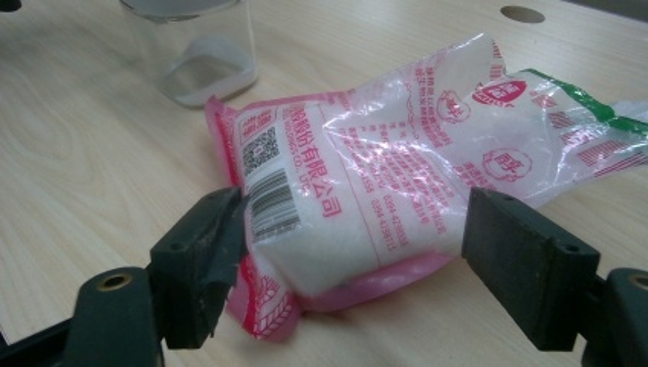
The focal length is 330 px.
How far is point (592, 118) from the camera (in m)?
0.160
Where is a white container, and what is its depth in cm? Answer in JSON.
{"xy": [191, 34], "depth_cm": 22.1}
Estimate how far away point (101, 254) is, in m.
0.170
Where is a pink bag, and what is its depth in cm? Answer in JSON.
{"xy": [356, 164], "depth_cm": 14.2}
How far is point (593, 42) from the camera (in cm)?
34.7
